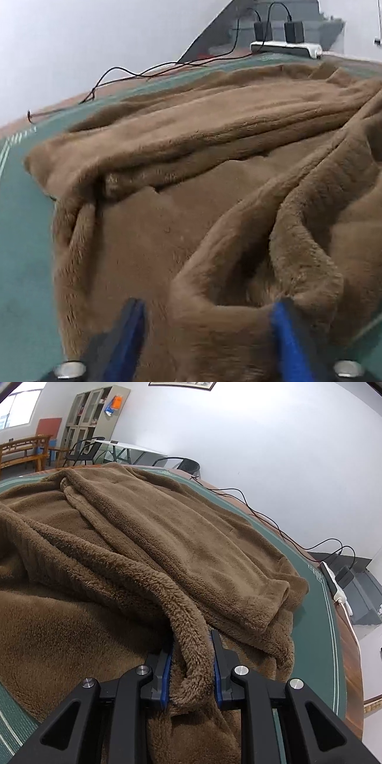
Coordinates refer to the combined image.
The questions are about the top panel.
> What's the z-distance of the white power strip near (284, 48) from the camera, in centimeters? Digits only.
84.1
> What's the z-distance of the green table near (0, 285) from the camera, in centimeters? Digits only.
23.7
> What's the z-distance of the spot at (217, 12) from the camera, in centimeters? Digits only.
220.8
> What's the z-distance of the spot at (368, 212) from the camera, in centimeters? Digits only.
17.1
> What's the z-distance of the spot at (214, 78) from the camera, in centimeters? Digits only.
55.1
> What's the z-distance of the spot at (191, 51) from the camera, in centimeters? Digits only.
226.5
